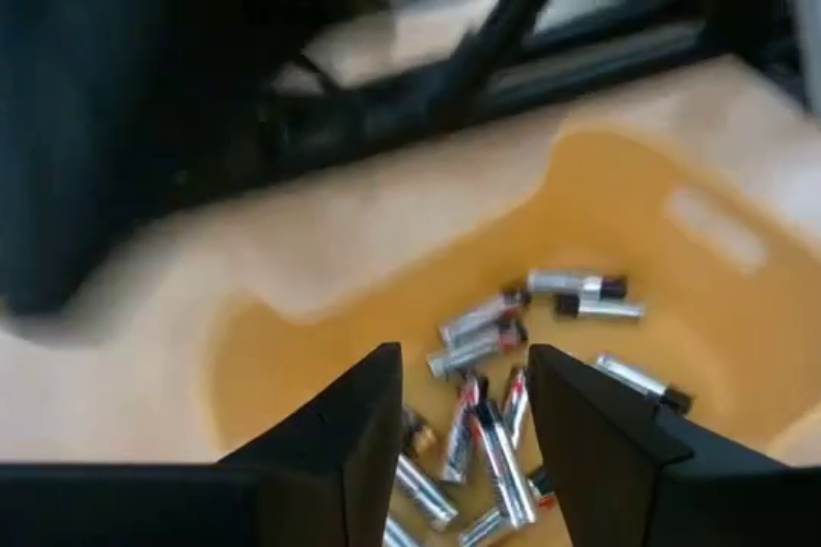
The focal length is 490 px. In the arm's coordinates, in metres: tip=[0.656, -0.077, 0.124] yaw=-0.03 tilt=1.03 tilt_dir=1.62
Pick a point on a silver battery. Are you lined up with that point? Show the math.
Silver battery: pixel (514, 397)
Where the gripper would land if lowered straight down: (490, 503)
Error right in the picture: about 0.015 m
Error up in the picture: about 0.043 m
Picture right, in the arm's axes = (cos(yaw), sin(yaw)) = (cos(-0.03), sin(-0.03)) = (1.000, -0.030)
Picture up, in the arm's axes = (-sin(yaw), cos(yaw)) = (0.030, 1.000)
Move = error right * picture right + error up * picture up = 0.015 * (1.000, -0.030) + 0.043 * (0.030, 1.000) = (0.016, 0.043) m
Target = tip + move = (0.656, -0.077) + (0.016, 0.043) = (0.672, -0.034) m
Distance to move = sqrt(0.016^2 + 0.043^2) = 0.046 m
Lined up (within 0.02 m)? 0.046 >= 0.02, so no
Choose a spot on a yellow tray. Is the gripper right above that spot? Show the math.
Yellow tray: pixel (757, 333)
Where the gripper would land if lowered straight down: (490, 503)
Error right in the picture: about 0.127 m
Error up in the picture: about 0.067 m
Picture right, in the arm's axes = (cos(yaw), sin(yaw)) = (cos(-0.03), sin(-0.03)) = (1.000, -0.030)
Picture up, in the arm's axes = (-sin(yaw), cos(yaw)) = (0.030, 1.000)
Move = error right * picture right + error up * picture up = 0.127 * (1.000, -0.030) + 0.067 * (0.030, 1.000) = (0.129, 0.063) m
Target = tip + move = (0.656, -0.077) + (0.129, 0.063) = (0.785, -0.014) m
Distance to move = sqrt(0.129^2 + 0.063^2) = 0.144 m
Lined up (within 0.02 m)? 0.144 >= 0.02, so no
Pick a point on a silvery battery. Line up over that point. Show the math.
Silvery battery: pixel (505, 306)
Where the gripper would land if lowered straight down: (490, 503)
Error right in the picture: about 0.014 m
Error up in the picture: about 0.091 m
Picture right, in the arm's axes = (cos(yaw), sin(yaw)) = (cos(-0.03), sin(-0.03)) = (1.000, -0.030)
Picture up, in the arm's axes = (-sin(yaw), cos(yaw)) = (0.030, 1.000)
Move = error right * picture right + error up * picture up = 0.014 * (1.000, -0.030) + 0.091 * (0.030, 1.000) = (0.017, 0.091) m
Target = tip + move = (0.656, -0.077) + (0.017, 0.091) = (0.673, 0.014) m
Distance to move = sqrt(0.017^2 + 0.091^2) = 0.093 m
Already lined up (within 0.02 m)? 0.093 >= 0.02, so no
